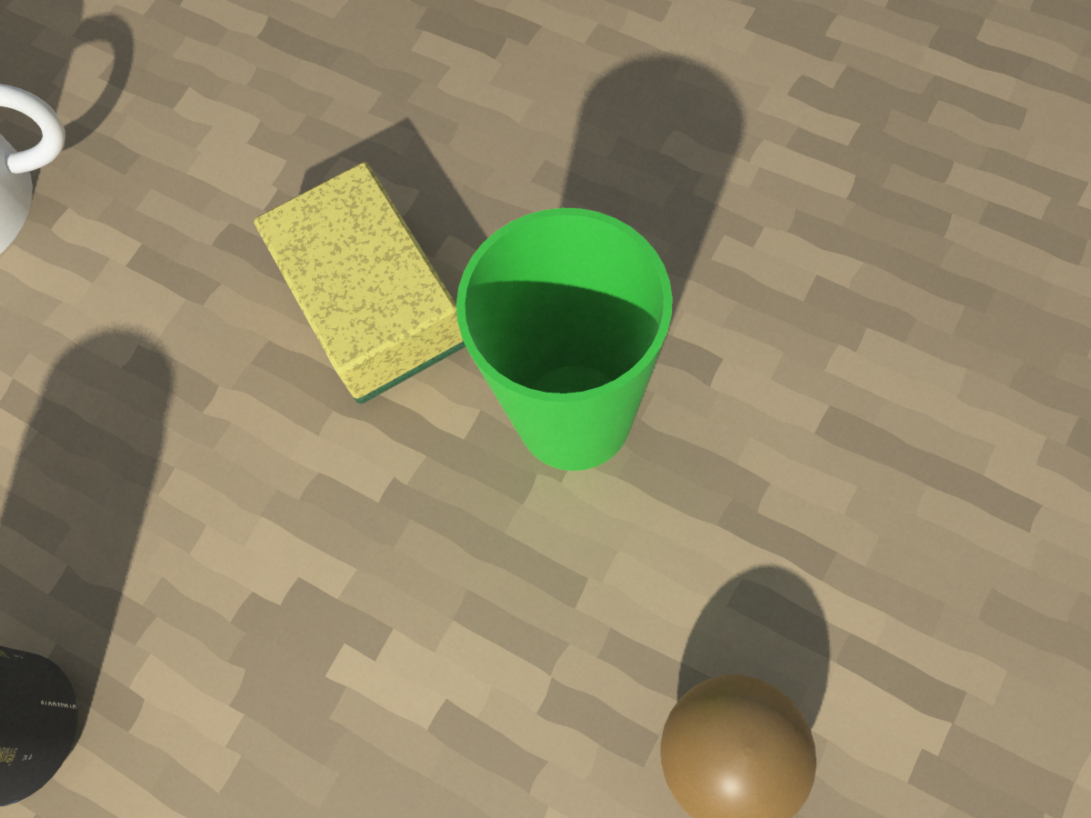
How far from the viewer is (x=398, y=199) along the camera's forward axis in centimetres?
49.2

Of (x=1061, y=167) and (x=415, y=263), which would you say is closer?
(x=415, y=263)

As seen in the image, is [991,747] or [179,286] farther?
[179,286]

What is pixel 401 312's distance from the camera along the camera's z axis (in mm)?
425

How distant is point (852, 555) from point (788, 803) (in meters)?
0.115

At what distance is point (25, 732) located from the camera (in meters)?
0.369

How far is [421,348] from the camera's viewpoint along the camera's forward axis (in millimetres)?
438

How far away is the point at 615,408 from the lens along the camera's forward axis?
1.152 ft

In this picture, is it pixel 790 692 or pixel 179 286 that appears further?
pixel 179 286

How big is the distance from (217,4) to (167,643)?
0.347 metres

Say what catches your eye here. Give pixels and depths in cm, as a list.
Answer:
- ball [737, 751]: 33.8 cm

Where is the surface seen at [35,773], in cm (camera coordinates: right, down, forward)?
(-20.0, 14.3, 38.5)

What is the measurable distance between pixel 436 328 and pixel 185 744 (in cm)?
20.2

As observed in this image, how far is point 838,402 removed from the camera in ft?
1.445

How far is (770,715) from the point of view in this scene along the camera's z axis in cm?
34.6

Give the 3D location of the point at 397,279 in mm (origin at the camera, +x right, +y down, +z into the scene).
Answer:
(-65, -57, 431)

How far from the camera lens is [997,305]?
45.2 cm

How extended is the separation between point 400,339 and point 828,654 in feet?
0.728
